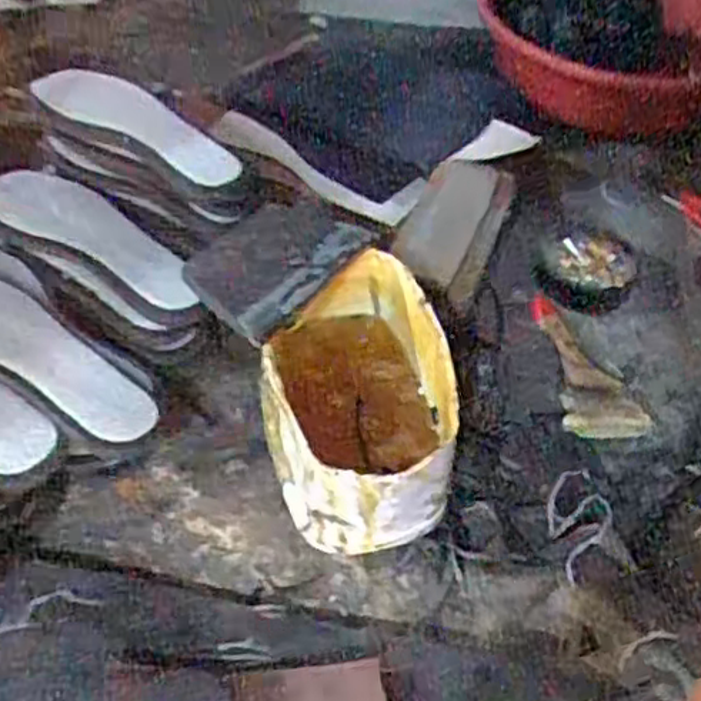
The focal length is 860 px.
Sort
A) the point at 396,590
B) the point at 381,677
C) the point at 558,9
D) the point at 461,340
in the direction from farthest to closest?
the point at 558,9 → the point at 461,340 → the point at 396,590 → the point at 381,677

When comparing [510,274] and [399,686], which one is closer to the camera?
[399,686]

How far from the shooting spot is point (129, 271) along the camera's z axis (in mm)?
720

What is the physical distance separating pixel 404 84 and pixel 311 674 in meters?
0.552

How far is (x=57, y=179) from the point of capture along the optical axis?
0.802 meters

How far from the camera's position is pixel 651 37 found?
965 millimetres

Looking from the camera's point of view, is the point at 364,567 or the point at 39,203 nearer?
the point at 364,567

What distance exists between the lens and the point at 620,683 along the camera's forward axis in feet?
1.821

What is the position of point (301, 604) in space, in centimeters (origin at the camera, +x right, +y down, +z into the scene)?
(-3.3, 17.5, 60.0)

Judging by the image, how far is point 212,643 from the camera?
22.37 inches

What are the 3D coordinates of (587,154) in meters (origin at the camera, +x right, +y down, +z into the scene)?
(0.250, -0.206, 0.896)

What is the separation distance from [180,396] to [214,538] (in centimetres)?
11.6

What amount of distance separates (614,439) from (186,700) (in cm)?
37.5

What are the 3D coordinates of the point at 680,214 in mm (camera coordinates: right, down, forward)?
(343, -141, 883)

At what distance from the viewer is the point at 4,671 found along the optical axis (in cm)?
54.0

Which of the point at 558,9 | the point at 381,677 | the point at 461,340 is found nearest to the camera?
the point at 381,677

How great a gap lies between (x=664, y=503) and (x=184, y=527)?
1.183 feet

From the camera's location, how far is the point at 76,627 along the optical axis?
566 mm

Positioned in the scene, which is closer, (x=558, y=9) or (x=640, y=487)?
(x=640, y=487)

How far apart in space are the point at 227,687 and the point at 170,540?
0.120 meters

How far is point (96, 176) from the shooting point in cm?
79.2

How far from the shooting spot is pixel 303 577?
24.24 inches

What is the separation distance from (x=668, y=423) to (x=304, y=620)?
340mm
